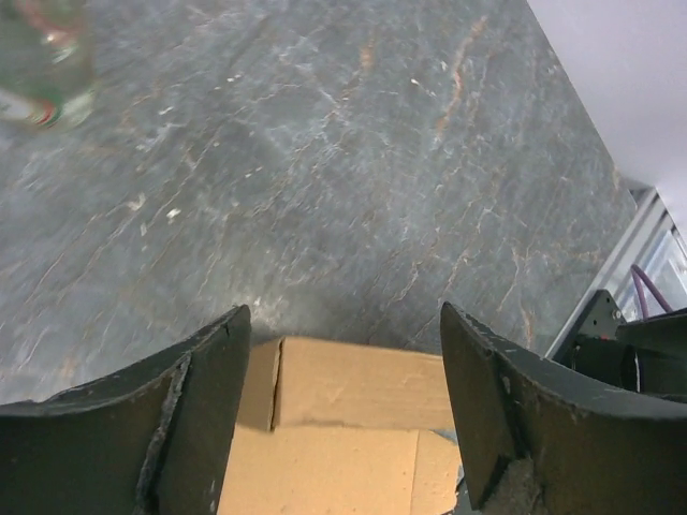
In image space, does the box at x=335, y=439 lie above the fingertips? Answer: no
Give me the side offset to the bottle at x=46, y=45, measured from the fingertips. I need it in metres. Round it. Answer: 0.13 m left
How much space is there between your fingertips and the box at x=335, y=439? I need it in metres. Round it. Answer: 0.23 m
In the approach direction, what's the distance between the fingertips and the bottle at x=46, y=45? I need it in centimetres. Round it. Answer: 11 cm
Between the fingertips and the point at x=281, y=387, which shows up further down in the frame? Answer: the point at x=281, y=387
